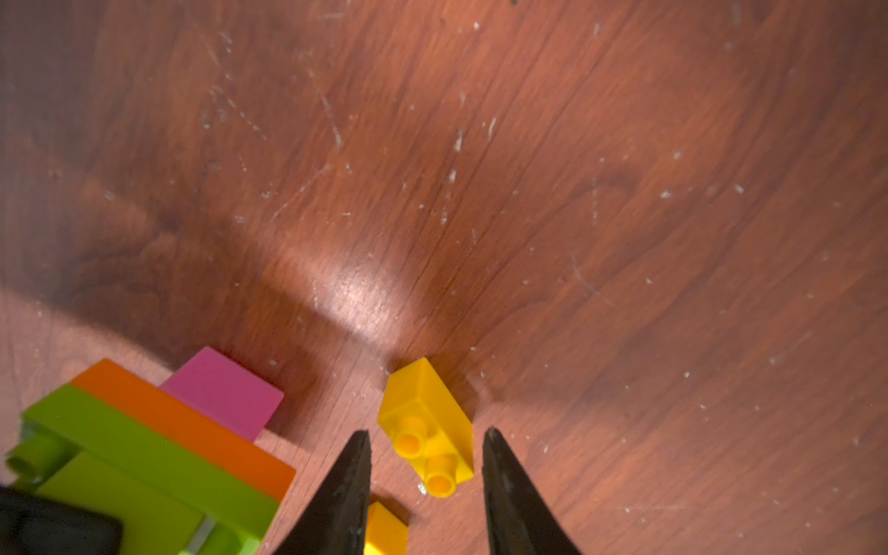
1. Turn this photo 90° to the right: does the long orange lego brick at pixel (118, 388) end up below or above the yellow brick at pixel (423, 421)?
Above
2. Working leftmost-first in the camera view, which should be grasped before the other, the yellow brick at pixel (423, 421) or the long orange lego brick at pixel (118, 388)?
The long orange lego brick
